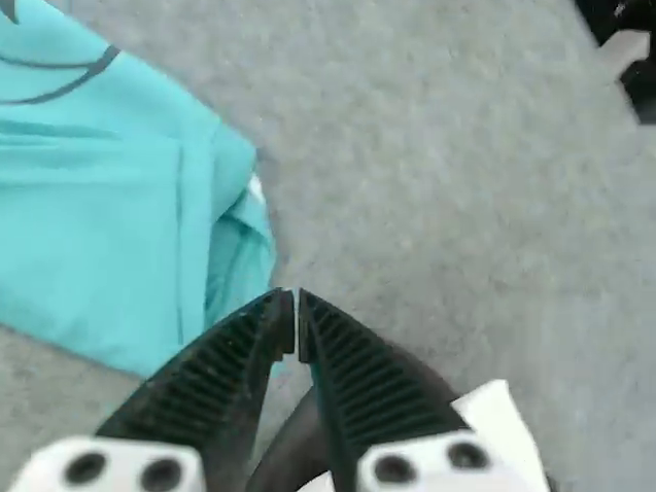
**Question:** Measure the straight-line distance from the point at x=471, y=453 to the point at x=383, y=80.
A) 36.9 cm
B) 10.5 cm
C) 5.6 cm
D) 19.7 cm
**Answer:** D

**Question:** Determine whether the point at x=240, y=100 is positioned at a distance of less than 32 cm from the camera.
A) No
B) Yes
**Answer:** B

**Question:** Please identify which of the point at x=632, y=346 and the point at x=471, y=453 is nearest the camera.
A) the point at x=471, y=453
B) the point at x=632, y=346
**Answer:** A

